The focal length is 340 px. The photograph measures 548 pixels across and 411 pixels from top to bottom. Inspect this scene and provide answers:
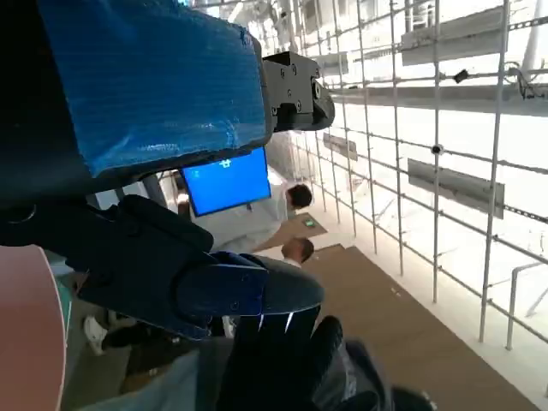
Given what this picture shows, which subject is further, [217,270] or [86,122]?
[217,270]

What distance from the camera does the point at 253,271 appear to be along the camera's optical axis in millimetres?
77

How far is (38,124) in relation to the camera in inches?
1.84

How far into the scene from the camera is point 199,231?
0.080m

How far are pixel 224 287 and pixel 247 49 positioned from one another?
50 millimetres

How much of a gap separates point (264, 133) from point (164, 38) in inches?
1.06

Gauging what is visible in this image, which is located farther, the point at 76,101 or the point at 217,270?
the point at 217,270

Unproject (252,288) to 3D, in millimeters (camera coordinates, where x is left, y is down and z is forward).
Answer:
(5, 18, 75)

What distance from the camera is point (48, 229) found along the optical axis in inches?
2.40

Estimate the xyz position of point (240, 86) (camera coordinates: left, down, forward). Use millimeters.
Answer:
(6, -23, 65)

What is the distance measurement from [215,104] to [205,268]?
3.5cm

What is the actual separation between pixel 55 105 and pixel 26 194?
0.015m

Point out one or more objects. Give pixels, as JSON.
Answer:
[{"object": "blue screen", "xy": [227, 181]}]

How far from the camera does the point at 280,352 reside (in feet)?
0.622

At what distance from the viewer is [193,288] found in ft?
0.237

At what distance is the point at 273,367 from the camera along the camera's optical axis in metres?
0.189

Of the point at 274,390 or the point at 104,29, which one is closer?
the point at 104,29

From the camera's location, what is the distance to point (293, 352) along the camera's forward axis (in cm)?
19.1
